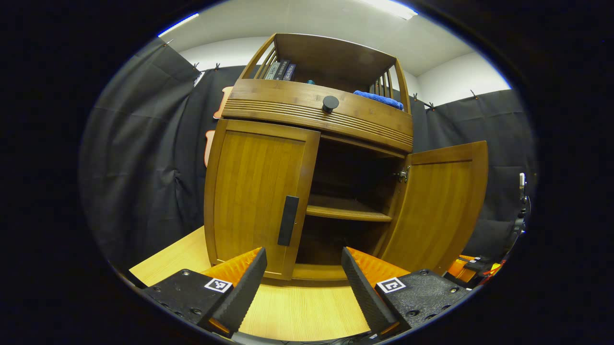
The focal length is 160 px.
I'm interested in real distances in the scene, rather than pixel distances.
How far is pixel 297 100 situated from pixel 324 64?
50.4 cm

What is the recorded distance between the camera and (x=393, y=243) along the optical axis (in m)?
0.334

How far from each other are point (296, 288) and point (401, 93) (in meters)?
0.890

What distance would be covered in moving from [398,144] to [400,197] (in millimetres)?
165

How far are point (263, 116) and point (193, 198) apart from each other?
3.184ft

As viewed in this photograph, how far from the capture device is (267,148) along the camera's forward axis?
352 mm

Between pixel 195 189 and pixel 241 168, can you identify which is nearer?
pixel 241 168

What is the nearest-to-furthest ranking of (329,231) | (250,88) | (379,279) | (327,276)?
(379,279)
(250,88)
(327,276)
(329,231)

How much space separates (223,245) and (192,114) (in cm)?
103.6

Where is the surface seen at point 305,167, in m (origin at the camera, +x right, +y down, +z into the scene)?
(-0.003, -0.018, 0.361)

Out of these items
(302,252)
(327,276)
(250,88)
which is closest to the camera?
(250,88)

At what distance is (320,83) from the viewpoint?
677 millimetres

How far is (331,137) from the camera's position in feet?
1.194

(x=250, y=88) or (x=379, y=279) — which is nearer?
(x=379, y=279)

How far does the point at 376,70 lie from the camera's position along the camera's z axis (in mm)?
535

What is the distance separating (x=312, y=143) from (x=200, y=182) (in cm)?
93.6

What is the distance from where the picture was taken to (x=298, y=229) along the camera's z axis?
368mm

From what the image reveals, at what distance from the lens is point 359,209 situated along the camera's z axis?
1.534 ft

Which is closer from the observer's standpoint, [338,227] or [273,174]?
[273,174]

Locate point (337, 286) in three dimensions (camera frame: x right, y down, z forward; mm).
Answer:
(121, 503, 443)

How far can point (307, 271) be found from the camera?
0.455 m

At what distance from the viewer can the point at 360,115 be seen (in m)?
0.351

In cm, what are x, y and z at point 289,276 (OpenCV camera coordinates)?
(-5.6, 36.8, 38.4)
